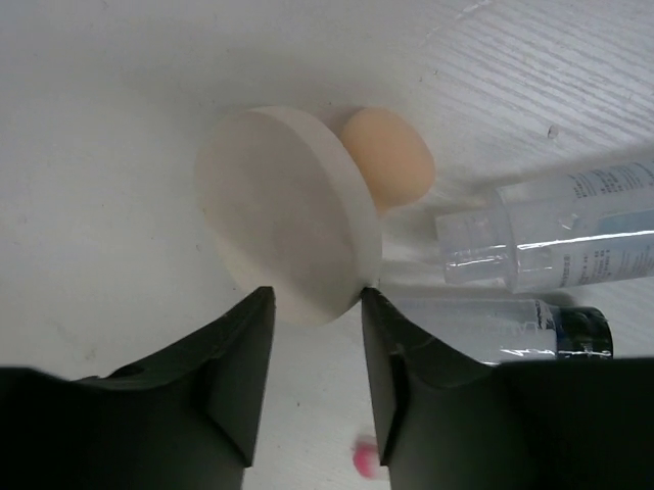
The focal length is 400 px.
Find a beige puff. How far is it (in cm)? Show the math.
Pixel: (393, 158)
Opposite edges: (366, 108), (414, 201)
Span in the image = √((414 - 366)² + (201 - 108)²) = 105 px
True span ≈ 3.9 cm
Depth = focal length × true span / span in the image = 400 × 3.9 / 105 = 14.9 cm
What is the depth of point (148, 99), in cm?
17.8
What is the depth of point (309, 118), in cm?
13.4
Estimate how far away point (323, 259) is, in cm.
14.0
